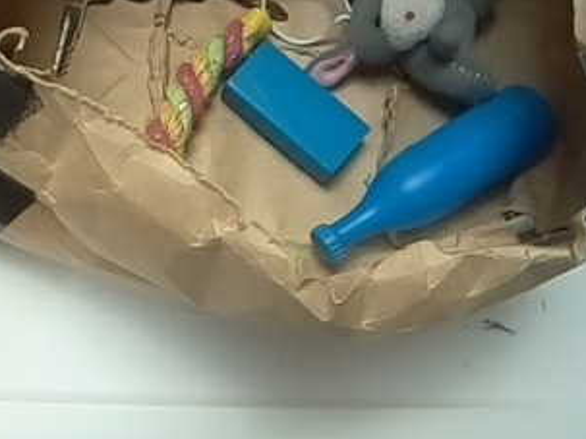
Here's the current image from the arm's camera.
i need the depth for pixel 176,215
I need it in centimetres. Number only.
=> 16.1
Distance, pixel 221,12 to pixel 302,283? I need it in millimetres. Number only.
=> 184
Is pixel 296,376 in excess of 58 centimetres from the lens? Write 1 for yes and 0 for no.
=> 0
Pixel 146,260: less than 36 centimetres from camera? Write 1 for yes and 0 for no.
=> 1
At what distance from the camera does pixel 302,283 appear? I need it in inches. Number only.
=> 6.5
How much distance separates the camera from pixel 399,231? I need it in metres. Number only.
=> 0.285
